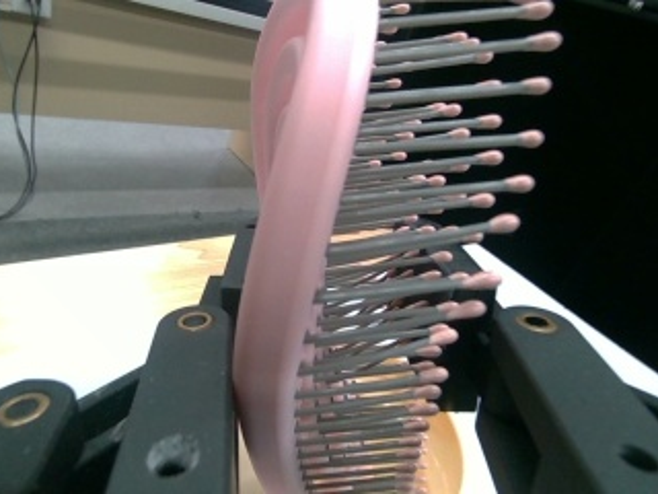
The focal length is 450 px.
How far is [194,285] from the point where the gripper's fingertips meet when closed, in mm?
264

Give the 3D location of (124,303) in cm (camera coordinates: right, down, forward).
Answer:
(-14.7, 4.1, 30.8)

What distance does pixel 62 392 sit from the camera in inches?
2.35

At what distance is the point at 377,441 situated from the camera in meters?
0.089

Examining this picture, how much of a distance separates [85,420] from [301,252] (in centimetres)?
4.1

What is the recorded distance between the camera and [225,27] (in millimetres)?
1374

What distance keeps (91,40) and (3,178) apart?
640mm

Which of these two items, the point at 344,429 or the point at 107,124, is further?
the point at 107,124

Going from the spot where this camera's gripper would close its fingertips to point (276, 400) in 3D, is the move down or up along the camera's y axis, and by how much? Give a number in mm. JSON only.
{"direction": "down", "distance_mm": 21}

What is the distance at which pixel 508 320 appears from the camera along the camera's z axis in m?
0.079

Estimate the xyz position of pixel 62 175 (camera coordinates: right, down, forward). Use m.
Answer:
(-0.985, -0.262, 1.567)

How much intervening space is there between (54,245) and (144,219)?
0.323 meters

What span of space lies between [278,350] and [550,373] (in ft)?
0.127

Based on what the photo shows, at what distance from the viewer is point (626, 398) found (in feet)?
0.202

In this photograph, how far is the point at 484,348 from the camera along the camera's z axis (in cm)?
8.4

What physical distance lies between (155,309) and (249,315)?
27.4 centimetres

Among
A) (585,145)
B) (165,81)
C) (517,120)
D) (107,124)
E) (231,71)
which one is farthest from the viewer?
(107,124)

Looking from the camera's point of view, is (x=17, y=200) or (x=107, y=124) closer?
(x=17, y=200)

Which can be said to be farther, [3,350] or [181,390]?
[3,350]

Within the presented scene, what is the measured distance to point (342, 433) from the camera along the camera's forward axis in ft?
0.285

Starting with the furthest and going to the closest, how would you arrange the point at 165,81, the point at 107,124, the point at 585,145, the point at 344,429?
the point at 107,124
the point at 165,81
the point at 585,145
the point at 344,429

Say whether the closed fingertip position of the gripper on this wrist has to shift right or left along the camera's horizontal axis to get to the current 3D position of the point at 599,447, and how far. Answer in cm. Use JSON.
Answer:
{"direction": "right", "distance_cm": 3.0}

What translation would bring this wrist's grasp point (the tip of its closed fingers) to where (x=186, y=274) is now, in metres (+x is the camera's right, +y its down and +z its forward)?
(-0.119, 0.021, 0.250)

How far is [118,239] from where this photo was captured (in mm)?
1390

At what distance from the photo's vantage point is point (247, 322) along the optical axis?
0.209 ft

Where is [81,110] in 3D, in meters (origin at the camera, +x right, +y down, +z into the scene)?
(-0.726, -0.401, 1.246)

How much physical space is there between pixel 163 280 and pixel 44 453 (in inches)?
12.24
